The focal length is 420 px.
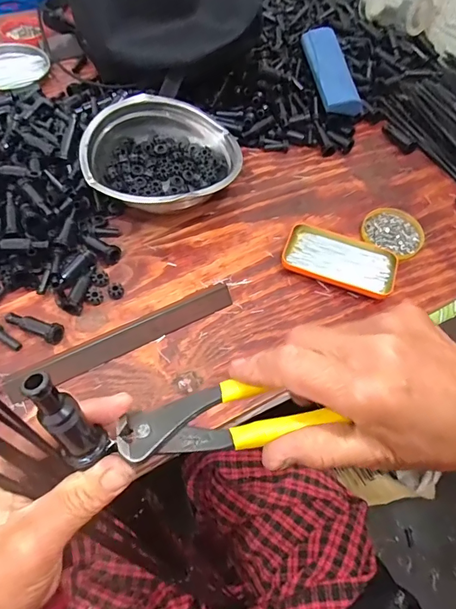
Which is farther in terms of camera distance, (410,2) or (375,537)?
(375,537)

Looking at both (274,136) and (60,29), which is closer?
(274,136)

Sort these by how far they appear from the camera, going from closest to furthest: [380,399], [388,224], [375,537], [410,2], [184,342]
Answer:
[380,399], [184,342], [388,224], [410,2], [375,537]

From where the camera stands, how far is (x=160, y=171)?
611mm

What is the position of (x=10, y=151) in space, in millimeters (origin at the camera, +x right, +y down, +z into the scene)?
(-303, -213, 591)

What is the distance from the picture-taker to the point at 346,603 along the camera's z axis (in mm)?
452

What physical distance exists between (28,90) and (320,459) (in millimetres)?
745

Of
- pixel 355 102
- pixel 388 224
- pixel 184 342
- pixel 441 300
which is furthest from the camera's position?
pixel 355 102

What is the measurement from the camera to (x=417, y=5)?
2.709 ft

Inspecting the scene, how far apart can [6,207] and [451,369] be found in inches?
21.22

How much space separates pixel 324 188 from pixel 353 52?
339 mm

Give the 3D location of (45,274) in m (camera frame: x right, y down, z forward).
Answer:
(-0.222, -0.036, 0.517)

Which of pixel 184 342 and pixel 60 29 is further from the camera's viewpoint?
pixel 60 29

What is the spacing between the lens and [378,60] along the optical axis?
2.611 ft

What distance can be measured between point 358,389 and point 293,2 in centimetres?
95.3

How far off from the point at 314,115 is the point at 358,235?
0.243m

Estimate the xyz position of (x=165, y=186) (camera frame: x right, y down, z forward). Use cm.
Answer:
(-8.9, -16.8, 60.3)

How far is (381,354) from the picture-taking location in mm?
209

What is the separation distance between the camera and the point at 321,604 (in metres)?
0.451

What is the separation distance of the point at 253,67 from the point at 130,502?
2.251 feet

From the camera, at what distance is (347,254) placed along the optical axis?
574 mm

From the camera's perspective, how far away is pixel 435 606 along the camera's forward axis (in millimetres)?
1050

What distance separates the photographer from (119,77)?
0.669 meters
